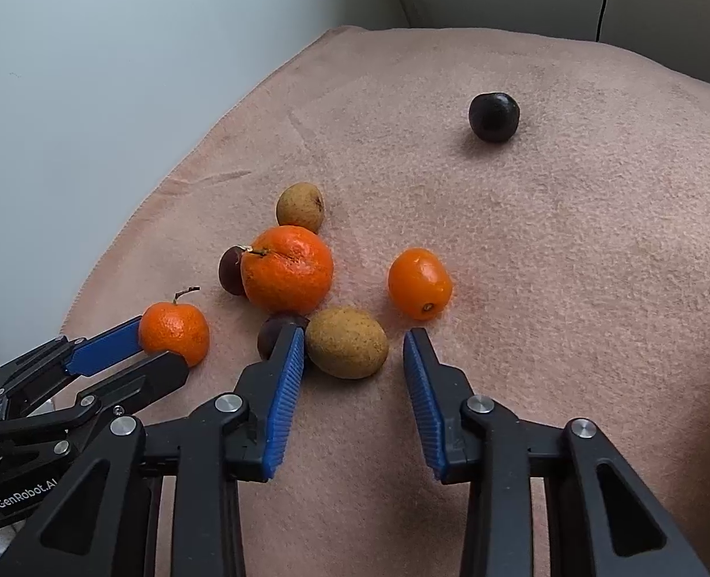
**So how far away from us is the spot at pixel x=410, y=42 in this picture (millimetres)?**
Estimated at 240 mm.

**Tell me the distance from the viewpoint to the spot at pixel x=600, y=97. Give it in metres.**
Its depth is about 0.143 m.

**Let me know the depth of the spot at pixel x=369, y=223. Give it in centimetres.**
Close to 16.9 cm.

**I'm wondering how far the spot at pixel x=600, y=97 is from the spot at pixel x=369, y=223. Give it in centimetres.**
Just about 15.4 cm.

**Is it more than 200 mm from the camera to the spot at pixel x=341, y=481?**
no

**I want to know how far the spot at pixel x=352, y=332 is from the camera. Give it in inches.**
The spot at pixel x=352, y=332 sits about 4.7 in away.

